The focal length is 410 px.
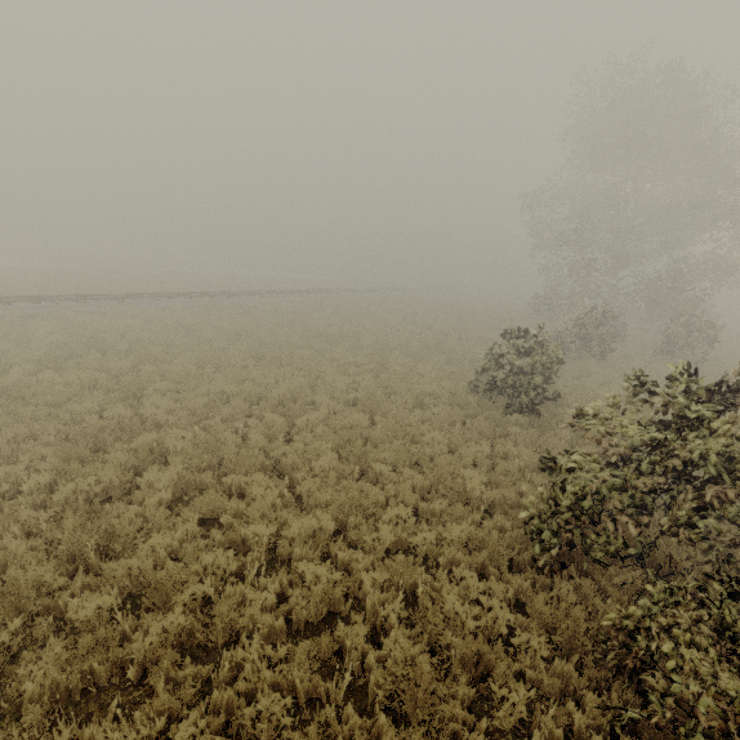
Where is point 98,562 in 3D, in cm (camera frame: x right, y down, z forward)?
(-389, 276, 622)

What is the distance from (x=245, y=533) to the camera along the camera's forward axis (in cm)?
661

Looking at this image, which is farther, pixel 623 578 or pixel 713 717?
pixel 623 578

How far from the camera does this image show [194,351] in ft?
58.0

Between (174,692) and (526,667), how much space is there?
407 cm

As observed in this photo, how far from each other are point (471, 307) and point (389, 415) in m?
32.8

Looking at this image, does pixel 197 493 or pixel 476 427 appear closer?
pixel 197 493

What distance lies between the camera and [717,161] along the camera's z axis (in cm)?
2642

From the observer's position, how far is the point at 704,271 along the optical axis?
93.0 feet

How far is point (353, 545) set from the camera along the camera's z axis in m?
7.15

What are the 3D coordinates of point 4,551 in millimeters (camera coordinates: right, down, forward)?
(-5043, 2492, 6024)

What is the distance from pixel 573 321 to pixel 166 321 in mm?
22181

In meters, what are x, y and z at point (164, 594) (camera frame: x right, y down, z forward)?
(-2.64, 2.89, 5.56)

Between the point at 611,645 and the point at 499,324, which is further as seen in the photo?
the point at 499,324

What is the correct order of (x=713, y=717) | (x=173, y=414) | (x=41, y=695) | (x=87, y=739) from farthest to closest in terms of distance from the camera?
1. (x=173, y=414)
2. (x=41, y=695)
3. (x=87, y=739)
4. (x=713, y=717)

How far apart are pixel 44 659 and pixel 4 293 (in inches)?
1162

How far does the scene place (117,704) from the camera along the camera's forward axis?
4.60m

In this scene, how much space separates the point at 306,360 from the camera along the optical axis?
1611 cm

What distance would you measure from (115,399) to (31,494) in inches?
183

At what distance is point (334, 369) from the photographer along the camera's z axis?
15889 millimetres

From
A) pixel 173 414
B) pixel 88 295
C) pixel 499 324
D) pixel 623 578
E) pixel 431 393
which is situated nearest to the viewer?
pixel 623 578
